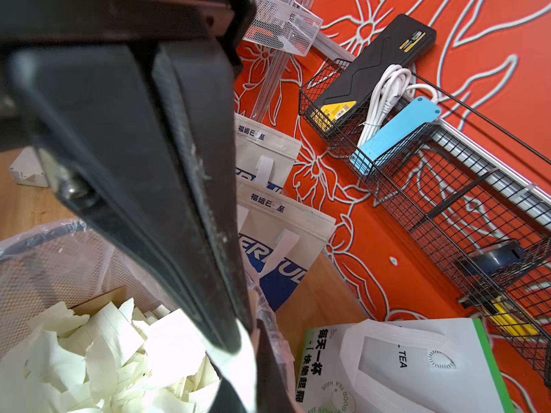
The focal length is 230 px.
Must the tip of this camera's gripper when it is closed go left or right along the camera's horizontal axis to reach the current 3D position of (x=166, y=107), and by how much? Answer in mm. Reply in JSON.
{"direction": "left", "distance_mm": 17}

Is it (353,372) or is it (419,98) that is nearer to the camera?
(353,372)

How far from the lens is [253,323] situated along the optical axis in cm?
7.7

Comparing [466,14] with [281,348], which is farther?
[466,14]

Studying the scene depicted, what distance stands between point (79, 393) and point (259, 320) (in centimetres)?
21.2

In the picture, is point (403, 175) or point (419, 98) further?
point (403, 175)

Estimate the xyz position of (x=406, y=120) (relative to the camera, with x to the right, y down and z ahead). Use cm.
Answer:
(23.1, -14.4, 43.9)

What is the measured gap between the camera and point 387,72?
0.415 m

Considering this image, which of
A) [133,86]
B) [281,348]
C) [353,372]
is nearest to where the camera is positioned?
[133,86]

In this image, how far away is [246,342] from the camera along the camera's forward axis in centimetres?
7.6

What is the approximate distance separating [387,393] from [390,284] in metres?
0.339

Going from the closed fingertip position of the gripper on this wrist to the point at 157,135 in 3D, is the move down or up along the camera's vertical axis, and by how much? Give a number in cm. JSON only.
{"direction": "up", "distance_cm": 6.4}

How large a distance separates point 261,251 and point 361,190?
364 mm

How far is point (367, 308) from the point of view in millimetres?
650

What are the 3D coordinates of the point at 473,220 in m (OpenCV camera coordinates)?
(0.358, 0.023, 0.466)

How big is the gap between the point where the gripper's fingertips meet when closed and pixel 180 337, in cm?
17.8

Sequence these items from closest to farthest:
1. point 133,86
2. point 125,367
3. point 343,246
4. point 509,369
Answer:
point 133,86, point 125,367, point 509,369, point 343,246

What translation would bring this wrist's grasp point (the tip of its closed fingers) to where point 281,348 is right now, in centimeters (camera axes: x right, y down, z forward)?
(1.4, 6.0, 9.7)

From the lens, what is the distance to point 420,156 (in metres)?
0.515

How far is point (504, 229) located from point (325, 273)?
355 mm

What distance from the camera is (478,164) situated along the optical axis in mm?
422

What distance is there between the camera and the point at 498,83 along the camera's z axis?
418 mm

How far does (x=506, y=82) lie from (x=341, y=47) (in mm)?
336

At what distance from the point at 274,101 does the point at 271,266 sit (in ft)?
2.063

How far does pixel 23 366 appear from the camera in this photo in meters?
0.167

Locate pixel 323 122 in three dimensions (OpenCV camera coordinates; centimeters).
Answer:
(10.0, -16.8, 50.7)

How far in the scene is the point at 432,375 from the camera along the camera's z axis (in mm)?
312
